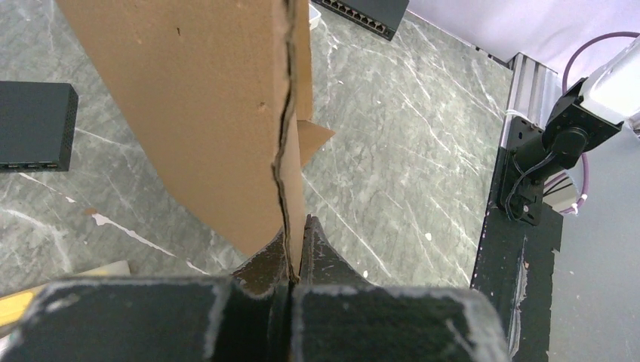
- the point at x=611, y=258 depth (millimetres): 496
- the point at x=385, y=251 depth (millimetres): 406
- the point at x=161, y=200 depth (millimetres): 361
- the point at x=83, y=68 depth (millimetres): 404
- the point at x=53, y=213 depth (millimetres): 329
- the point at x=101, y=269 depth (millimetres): 316
